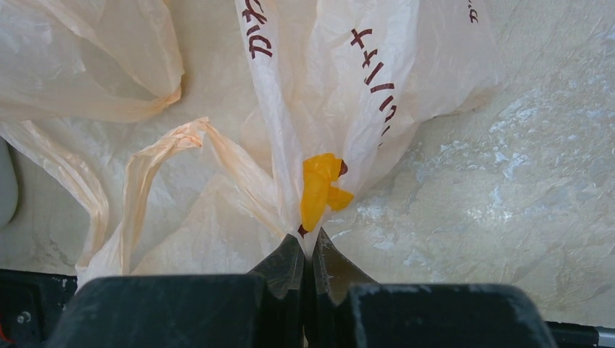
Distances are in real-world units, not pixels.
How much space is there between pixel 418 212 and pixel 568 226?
0.102m

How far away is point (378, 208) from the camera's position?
25.2 centimetres

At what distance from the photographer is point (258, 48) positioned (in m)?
0.105

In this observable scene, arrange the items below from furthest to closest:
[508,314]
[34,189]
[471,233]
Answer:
1. [34,189]
2. [471,233]
3. [508,314]

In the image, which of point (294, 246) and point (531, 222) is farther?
point (531, 222)

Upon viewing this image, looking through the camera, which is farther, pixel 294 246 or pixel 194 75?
pixel 194 75

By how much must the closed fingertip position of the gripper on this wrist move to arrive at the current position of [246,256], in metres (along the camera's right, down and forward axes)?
(-0.054, 0.038, 0.112)

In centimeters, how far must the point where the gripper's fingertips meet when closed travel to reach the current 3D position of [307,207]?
4.0

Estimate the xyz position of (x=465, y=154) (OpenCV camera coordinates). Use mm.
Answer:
(111, -18, 229)

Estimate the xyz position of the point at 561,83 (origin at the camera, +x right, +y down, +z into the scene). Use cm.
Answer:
(16.5, -6.3, 20.6)

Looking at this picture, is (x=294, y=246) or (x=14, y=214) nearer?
(x=294, y=246)

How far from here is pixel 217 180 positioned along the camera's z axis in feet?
0.916

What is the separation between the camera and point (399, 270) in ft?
0.843

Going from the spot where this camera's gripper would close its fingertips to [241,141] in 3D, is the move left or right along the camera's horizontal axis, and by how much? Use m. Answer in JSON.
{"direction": "left", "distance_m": 0.058}

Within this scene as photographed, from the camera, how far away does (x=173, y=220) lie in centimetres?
30.2

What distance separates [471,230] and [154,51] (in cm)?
26.7

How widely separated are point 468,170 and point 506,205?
0.037 m

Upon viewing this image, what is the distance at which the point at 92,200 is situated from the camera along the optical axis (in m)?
0.299

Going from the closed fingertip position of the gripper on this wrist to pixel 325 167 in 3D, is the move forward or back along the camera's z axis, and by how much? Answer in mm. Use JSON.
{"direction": "back", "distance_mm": 37}

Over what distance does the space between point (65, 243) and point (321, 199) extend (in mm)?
365

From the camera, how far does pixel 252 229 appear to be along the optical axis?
0.262 meters

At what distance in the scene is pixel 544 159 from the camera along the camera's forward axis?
0.217 m

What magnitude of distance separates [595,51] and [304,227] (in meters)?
0.226

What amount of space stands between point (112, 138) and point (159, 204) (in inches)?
3.06

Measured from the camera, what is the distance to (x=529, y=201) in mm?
224

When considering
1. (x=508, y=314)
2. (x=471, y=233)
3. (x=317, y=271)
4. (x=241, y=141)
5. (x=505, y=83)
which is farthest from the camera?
(x=241, y=141)

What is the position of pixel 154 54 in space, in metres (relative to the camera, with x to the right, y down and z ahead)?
(-0.113, -0.088, 0.223)
